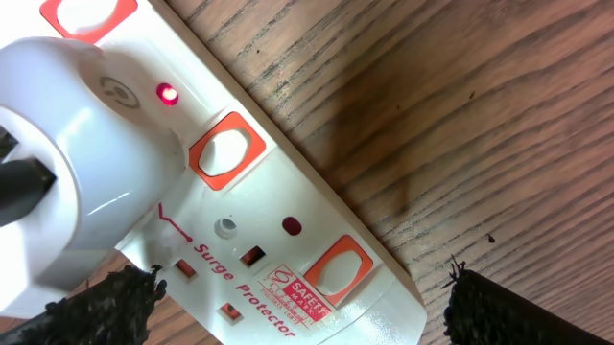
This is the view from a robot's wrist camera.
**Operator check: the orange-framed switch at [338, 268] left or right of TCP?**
Going by the photo, right.

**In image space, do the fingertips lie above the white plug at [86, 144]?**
No.

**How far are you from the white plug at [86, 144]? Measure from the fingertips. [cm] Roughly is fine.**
It's 7 cm.

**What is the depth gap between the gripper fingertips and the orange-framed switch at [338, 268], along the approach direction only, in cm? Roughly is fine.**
Approximately 1 cm.

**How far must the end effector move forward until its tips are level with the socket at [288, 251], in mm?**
Around 10 mm to go.

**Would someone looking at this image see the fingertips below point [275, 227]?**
Yes.

